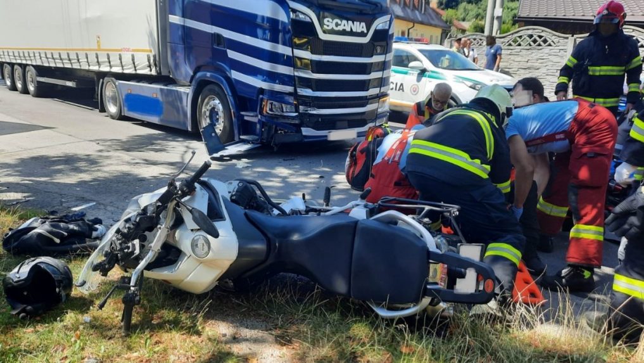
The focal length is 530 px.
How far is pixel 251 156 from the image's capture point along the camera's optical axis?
7.75 meters

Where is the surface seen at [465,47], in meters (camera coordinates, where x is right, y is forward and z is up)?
(4.25, 15.77, 3.98)

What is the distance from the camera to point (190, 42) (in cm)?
801

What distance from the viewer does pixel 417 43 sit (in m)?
11.2

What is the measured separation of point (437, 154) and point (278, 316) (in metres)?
1.40

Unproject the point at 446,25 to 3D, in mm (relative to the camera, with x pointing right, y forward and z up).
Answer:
(10940, 46844, 13731)

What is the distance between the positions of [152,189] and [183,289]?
10.5ft

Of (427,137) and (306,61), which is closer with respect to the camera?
(427,137)

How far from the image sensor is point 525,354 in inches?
99.0

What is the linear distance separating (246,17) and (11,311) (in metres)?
5.11

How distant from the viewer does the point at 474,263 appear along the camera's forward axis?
2.58m

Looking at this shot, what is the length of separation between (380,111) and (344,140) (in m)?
1.18

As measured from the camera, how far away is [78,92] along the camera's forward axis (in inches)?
620

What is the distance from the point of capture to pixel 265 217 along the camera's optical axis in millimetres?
2939

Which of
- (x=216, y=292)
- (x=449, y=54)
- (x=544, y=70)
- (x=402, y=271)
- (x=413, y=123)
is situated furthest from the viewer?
(x=544, y=70)

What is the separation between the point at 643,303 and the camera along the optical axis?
2738 millimetres

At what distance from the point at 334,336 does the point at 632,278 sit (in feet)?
5.23

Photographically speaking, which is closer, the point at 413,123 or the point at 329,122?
the point at 413,123

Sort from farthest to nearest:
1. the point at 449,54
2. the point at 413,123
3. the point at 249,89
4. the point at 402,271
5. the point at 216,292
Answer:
the point at 449,54 → the point at 249,89 → the point at 413,123 → the point at 216,292 → the point at 402,271

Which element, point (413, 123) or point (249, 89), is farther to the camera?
point (249, 89)

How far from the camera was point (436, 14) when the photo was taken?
1886 inches

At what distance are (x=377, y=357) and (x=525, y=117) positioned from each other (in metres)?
2.50

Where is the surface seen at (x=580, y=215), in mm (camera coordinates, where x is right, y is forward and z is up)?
(1860, 3826, -246)
